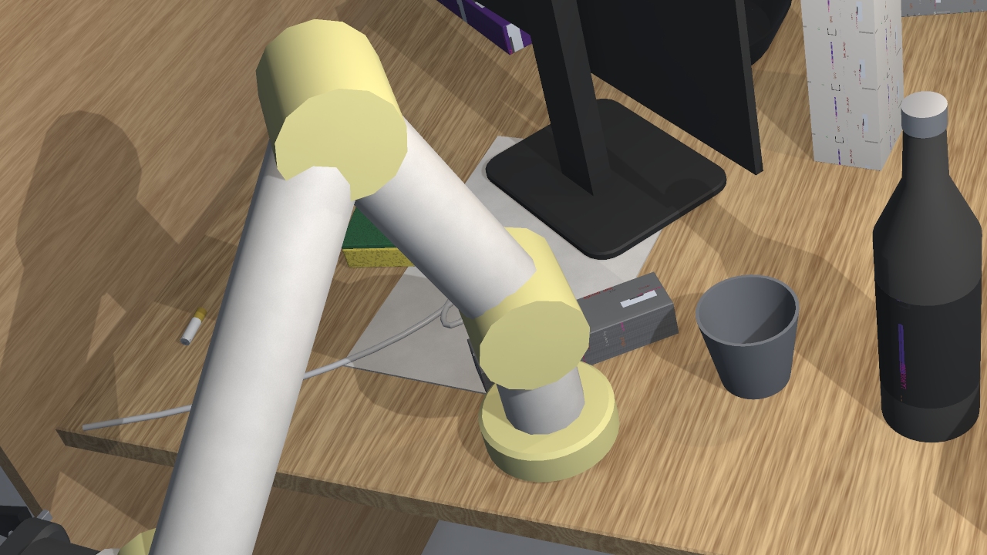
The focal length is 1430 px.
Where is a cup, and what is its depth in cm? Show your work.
Pixel: (746, 322)
Edge pixels: (736, 396), (752, 274)
Size in the image = √((752 − 736)² + (396 − 274)²) = 123 px
True size ≈ 10.3 cm
Depth = focal length × true size ÷ size in the image = 1430 × 10.3 ÷ 123 = 119.7 cm
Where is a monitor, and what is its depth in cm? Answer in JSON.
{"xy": [641, 159], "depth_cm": 145.5}
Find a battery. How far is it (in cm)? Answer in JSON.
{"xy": [193, 326], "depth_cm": 141.4}
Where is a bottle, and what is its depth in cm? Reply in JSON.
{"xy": [928, 287], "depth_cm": 101.8}
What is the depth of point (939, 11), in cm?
154.8
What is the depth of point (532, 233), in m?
1.14
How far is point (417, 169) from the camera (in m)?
0.99
